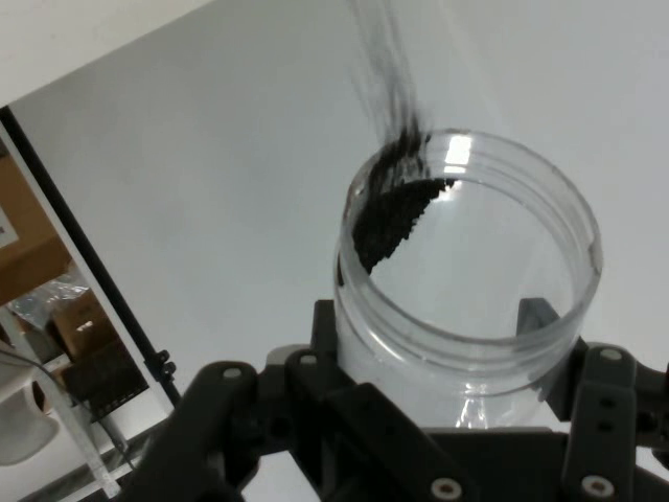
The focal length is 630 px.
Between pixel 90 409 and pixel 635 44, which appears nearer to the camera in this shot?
pixel 635 44

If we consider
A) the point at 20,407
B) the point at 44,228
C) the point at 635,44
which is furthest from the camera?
the point at 20,407

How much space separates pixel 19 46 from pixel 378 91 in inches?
22.94

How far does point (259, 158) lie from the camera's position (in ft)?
3.478

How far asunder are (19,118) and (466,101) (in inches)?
28.88

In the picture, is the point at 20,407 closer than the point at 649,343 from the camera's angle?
No

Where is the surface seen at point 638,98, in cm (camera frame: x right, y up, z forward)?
(47.2, 23.7, 99.7)

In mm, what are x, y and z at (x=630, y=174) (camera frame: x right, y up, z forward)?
(474, 122, 1023)

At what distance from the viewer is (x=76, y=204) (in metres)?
1.079

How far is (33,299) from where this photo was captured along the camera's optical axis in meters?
1.322

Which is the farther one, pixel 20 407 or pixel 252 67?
pixel 20 407

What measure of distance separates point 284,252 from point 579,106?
1.753 feet

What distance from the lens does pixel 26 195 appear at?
1206 millimetres

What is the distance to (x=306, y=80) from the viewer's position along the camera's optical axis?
1032 millimetres

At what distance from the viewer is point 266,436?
0.139m

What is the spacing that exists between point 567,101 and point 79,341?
1387 mm

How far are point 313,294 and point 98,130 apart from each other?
45.0 centimetres

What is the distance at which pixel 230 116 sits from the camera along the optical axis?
1048 millimetres

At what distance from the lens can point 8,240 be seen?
4.002ft

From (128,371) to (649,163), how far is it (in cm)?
139.1

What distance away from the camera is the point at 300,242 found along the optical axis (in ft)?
3.557

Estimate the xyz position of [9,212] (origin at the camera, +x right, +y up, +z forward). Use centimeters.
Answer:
(-61.7, 7.1, 121.1)

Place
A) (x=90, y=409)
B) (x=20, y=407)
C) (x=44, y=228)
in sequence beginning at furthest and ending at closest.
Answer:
(x=20, y=407) > (x=90, y=409) > (x=44, y=228)
